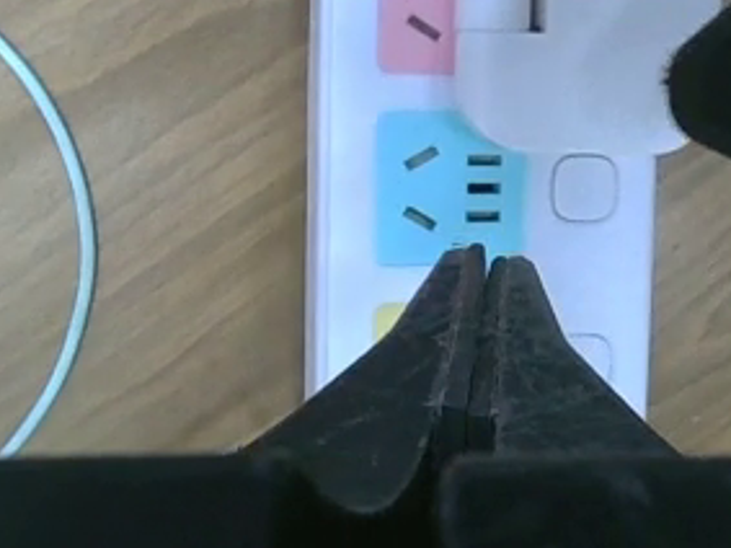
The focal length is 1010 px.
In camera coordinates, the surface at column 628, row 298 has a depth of twenty-three centimetres.
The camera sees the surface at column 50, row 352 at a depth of twenty-five centimetres.
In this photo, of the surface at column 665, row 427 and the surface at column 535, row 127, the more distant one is the surface at column 665, row 427.
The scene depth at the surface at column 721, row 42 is twelve centimetres.
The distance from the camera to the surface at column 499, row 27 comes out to twenty centimetres.
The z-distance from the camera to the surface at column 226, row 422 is twenty-five centimetres.
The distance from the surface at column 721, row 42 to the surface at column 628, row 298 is twelve centimetres.
